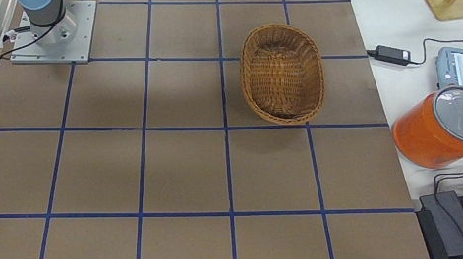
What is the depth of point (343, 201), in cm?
95.8
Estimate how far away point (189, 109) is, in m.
1.097
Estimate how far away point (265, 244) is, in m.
0.910
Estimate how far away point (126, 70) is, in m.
1.162
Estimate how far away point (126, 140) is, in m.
1.048
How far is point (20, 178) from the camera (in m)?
0.997
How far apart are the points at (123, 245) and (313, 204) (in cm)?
50.2
